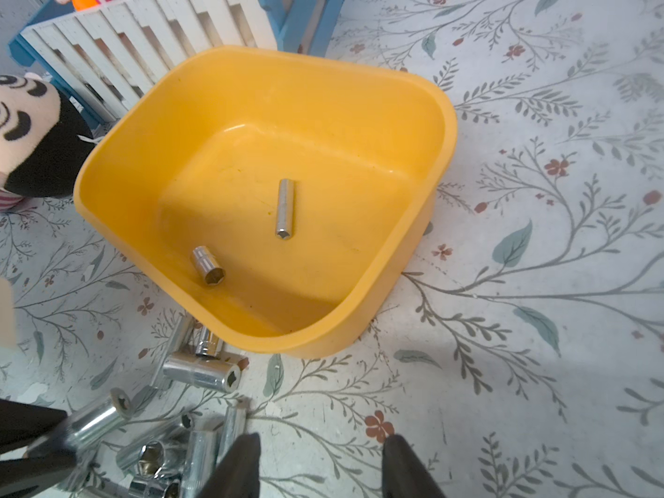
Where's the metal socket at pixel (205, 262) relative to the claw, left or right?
Left.

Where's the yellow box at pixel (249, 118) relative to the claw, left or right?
Left.

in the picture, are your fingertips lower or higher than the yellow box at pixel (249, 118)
Lower.

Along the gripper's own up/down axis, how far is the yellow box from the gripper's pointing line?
Up by 3.1 in.

